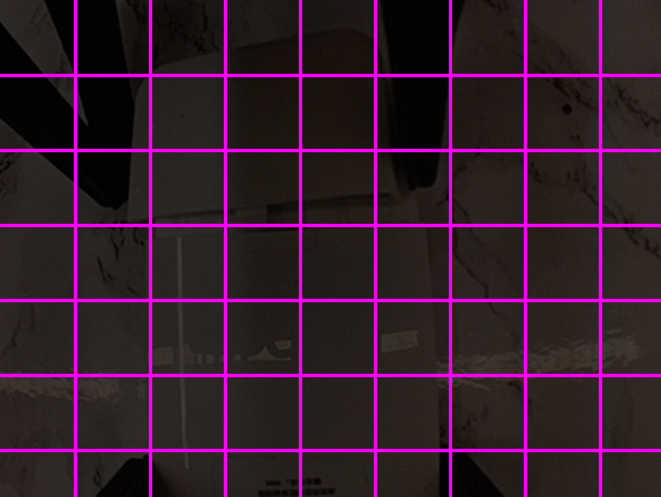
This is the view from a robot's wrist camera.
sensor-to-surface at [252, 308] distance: 0.092 m
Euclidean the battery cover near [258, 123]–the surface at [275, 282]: 0.031 m
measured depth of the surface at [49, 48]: 0.133 m
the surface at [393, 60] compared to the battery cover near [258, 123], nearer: The surface at [393, 60]
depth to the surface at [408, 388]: 0.089 m
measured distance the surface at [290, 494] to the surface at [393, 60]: 0.074 m
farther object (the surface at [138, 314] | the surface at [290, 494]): The surface at [138, 314]
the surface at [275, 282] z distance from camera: 0.093 m
